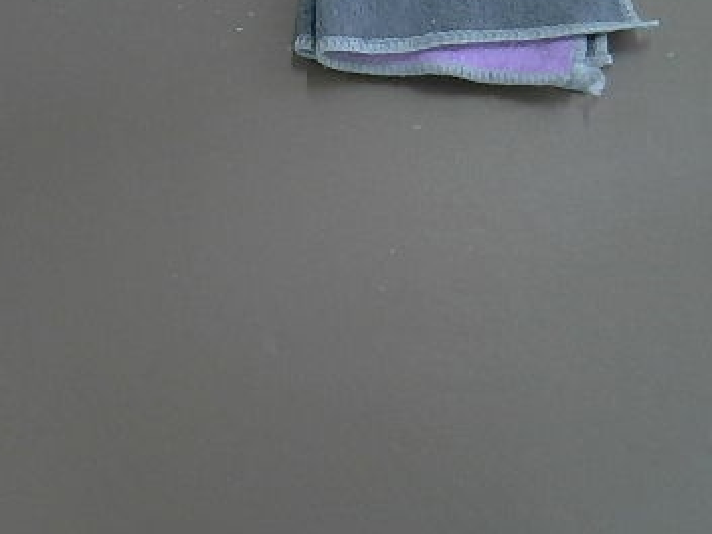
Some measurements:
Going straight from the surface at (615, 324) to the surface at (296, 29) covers 17cm.
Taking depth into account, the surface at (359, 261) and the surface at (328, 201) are 3cm apart.
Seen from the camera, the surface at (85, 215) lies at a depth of 36cm.
